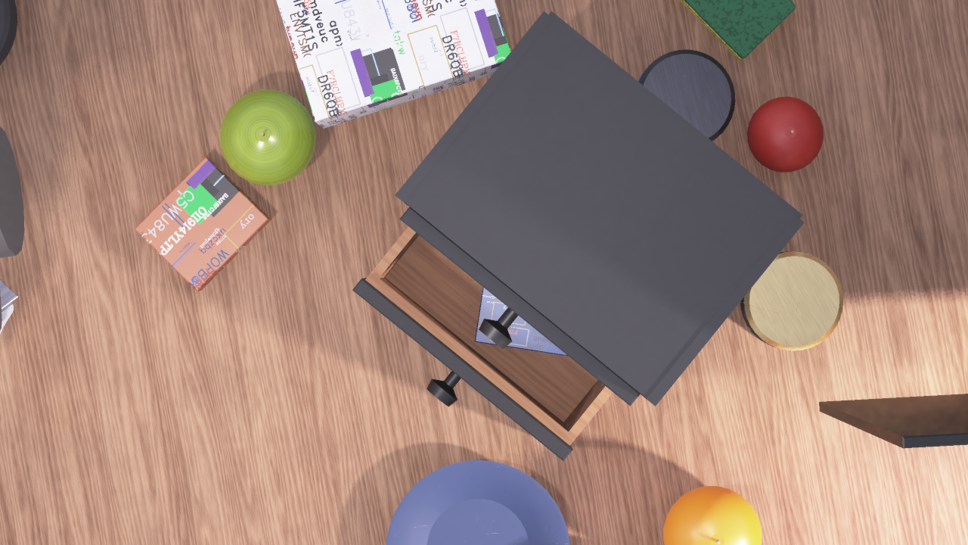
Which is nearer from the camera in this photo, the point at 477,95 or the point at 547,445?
the point at 477,95

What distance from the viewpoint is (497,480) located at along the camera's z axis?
178.0cm

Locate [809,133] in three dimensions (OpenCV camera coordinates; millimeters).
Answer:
(274, -117, 1736)

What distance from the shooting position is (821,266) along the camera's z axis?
5.766ft

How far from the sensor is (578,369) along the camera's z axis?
70.12 inches

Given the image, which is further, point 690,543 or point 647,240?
point 690,543

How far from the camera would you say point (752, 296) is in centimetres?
175.7

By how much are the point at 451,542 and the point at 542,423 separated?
0.571 feet

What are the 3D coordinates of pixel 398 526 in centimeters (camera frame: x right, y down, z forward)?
(-7.3, 21.9, 177.7)

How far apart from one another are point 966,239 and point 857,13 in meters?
0.218

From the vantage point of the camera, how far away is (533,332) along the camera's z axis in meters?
1.756

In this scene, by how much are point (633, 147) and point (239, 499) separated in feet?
1.708

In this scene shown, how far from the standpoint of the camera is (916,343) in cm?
179.3

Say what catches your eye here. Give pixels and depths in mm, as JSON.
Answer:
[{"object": "box", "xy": [203, 224], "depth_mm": 1765}]

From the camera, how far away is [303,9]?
1701 mm

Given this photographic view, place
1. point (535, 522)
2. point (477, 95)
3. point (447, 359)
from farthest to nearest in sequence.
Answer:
1. point (535, 522)
2. point (447, 359)
3. point (477, 95)

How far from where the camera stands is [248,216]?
1765mm

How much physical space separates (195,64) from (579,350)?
48.6 cm
